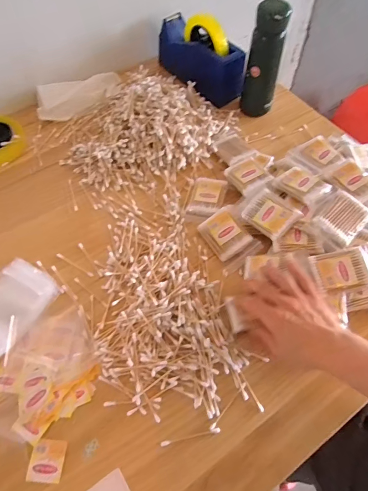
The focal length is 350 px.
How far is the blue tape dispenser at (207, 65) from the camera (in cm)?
75.4
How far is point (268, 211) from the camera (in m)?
0.553
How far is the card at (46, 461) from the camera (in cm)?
43.7
